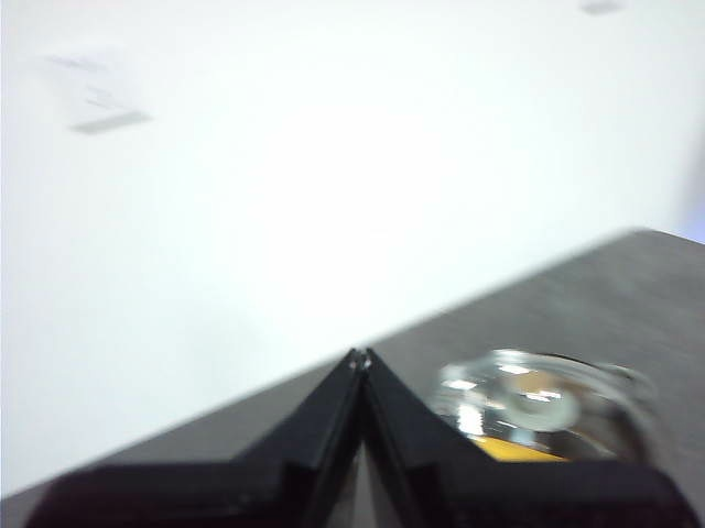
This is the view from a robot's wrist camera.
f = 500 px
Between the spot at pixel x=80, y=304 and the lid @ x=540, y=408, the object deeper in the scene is the spot at pixel x=80, y=304.
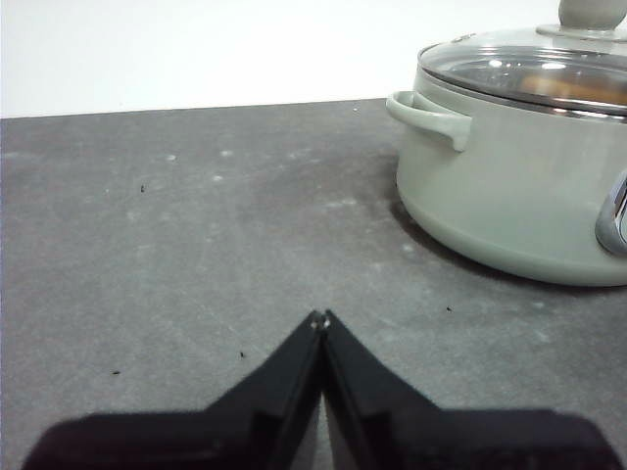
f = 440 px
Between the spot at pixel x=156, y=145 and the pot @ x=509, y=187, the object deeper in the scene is the spot at pixel x=156, y=145.
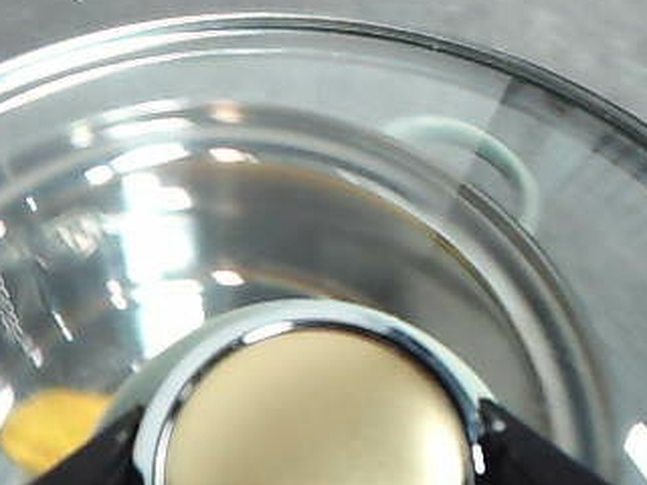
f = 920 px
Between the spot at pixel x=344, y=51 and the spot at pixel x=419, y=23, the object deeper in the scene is the spot at pixel x=419, y=23.
